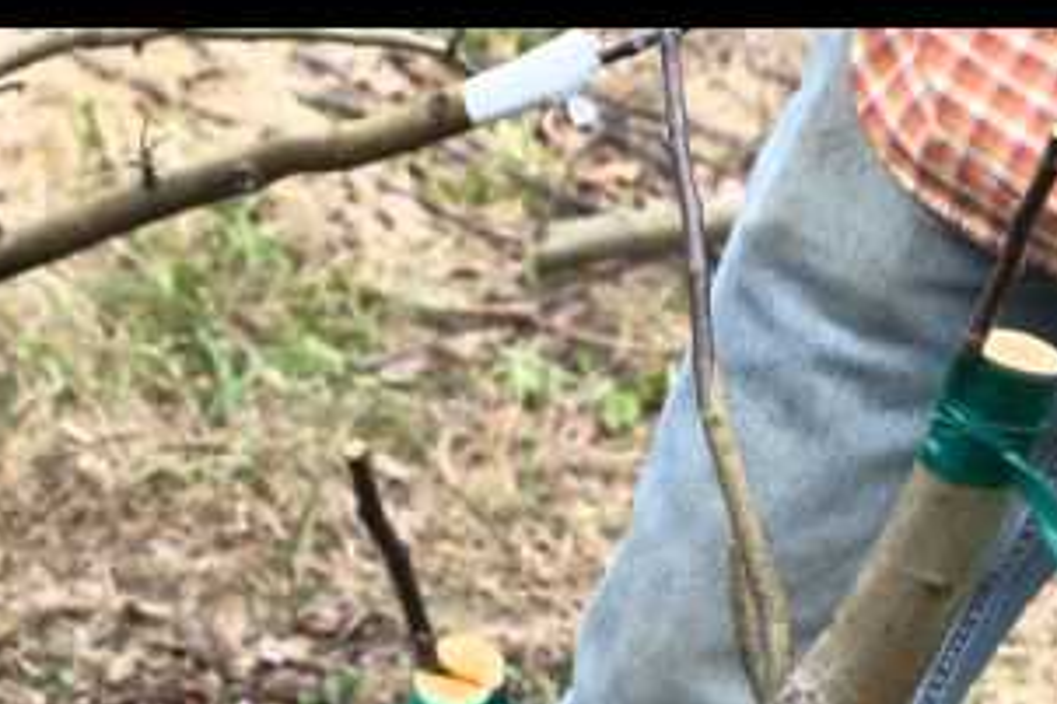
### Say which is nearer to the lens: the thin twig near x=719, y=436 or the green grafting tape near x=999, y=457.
green grafting tape

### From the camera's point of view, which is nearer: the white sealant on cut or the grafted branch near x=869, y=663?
grafted branch

